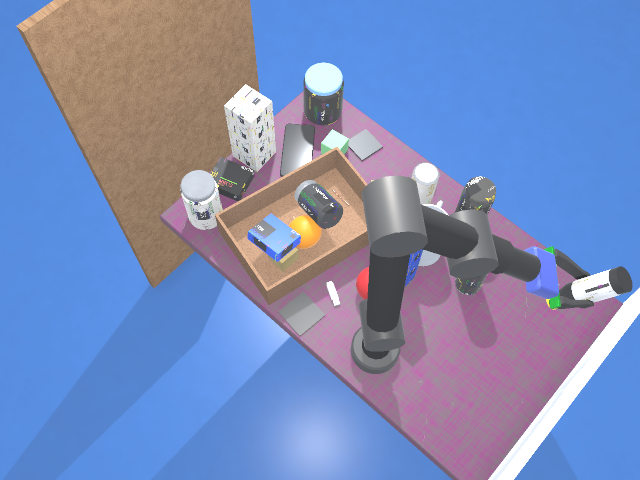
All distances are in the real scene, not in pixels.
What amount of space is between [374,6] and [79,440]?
1894 mm

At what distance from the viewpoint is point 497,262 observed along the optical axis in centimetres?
103.9

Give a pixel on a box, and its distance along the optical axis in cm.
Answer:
(251, 127), 143.2 cm

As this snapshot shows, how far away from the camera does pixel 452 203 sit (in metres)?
1.56

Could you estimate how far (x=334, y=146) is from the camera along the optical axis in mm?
1565

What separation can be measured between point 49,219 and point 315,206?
4.271 ft

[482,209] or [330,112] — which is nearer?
[482,209]

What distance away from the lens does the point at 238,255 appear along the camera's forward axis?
1.46m

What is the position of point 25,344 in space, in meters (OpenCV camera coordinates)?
(-0.896, 0.318, 2.187)

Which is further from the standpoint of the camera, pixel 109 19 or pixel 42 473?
pixel 42 473

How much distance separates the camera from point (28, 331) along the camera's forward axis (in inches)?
86.82

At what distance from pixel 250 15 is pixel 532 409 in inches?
43.20

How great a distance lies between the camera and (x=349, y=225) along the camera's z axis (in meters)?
1.53

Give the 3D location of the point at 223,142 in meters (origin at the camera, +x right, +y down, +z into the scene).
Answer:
(-0.272, -0.274, 2.022)

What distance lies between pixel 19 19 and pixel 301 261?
75.22 inches

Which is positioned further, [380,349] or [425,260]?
[425,260]

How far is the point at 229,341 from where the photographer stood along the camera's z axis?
7.213 ft

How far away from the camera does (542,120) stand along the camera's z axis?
257.7 centimetres
